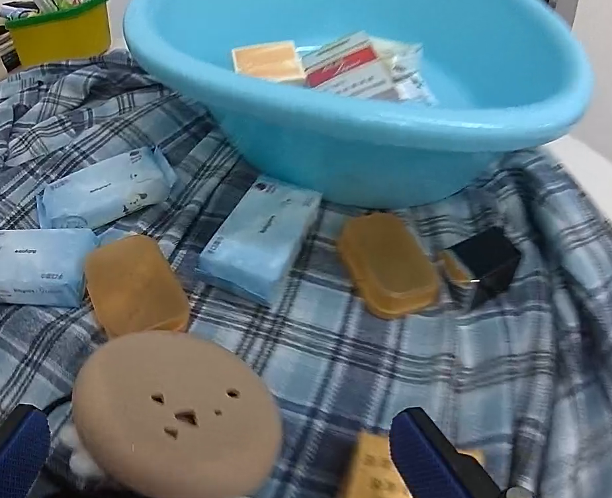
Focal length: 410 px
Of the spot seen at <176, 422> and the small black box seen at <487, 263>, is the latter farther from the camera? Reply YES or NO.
YES

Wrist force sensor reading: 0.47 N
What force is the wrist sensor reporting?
0.47 N

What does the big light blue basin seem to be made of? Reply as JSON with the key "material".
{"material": "plastic"}

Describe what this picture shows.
A light blue basin with a few small items in it stands on a plaid cloth, with light blue packets, amber-brown blocks, a small dark box and a round tan object with a face-like pattern of holes in front of it.

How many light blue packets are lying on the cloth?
There are three light blue packets on the cloth.

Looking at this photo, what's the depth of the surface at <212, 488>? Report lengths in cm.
11

